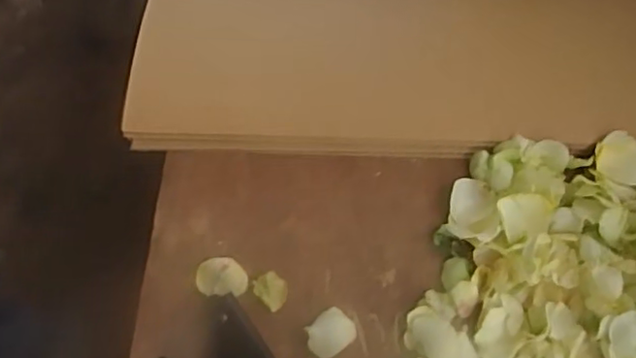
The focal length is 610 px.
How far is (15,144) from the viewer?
1399 mm

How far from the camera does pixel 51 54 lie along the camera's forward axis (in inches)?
58.81

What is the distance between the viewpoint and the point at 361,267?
554 millimetres

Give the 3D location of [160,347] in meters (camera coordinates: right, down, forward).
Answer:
(-0.126, 0.137, 0.528)

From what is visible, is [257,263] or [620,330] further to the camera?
[257,263]

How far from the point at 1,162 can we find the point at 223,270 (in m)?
1.018

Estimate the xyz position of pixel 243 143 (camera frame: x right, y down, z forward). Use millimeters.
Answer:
(-69, -35, 593)

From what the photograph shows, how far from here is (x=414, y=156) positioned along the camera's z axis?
58.3cm

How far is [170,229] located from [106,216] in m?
0.797

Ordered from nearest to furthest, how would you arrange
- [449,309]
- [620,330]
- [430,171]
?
1. [620,330]
2. [449,309]
3. [430,171]

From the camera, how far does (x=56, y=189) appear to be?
1348mm

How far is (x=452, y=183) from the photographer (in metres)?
0.567

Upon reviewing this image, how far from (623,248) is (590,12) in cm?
25.2

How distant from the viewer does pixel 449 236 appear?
54.0 cm

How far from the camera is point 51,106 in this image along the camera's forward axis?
144.0cm

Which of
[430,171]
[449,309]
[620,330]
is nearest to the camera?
[620,330]

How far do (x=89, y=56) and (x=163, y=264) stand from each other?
1072mm

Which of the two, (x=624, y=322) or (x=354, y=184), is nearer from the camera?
(x=624, y=322)

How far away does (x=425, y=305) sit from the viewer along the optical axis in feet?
1.708

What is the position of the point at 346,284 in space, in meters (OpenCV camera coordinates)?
(0.026, 0.093, 0.548)

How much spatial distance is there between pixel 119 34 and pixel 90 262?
56.1cm

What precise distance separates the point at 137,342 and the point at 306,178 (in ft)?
0.651

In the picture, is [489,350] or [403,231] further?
[403,231]
